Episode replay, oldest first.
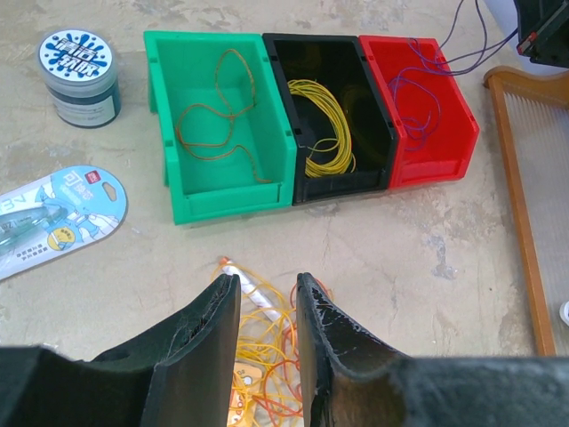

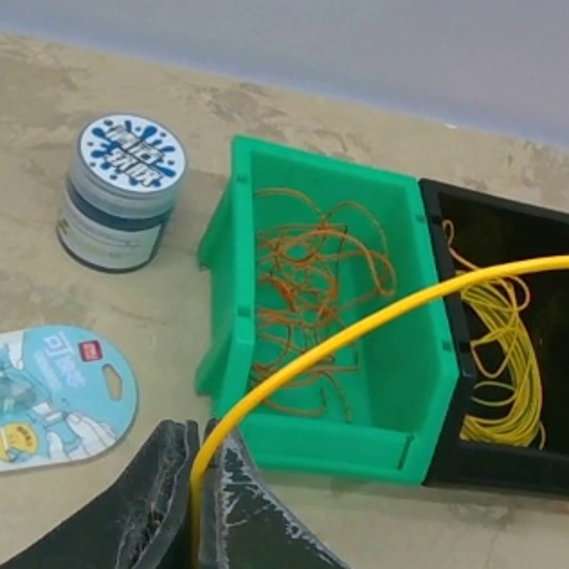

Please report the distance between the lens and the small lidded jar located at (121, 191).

Close to 41.1 cm.

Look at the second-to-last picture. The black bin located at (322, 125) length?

Looks like 18.1 cm.

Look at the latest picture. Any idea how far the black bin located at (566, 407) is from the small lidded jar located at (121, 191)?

approx 30.3 cm

